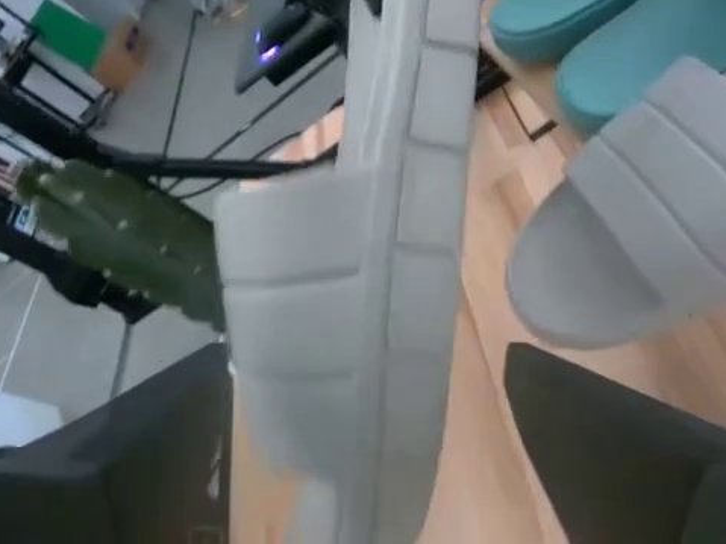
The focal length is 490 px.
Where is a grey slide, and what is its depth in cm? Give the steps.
Position in the image: (673, 225)
Edges: (638, 104), (722, 303)
Apparent span = √((722 - 638)² + (303 - 104)²) = 216 px
Physical span ≈ 9.8 cm
Depth = focal length × physical span / apparent span = 490 × 9.8 / 216 = 22.2 cm
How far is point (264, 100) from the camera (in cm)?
318.6
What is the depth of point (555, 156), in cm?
50.4
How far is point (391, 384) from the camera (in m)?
0.12
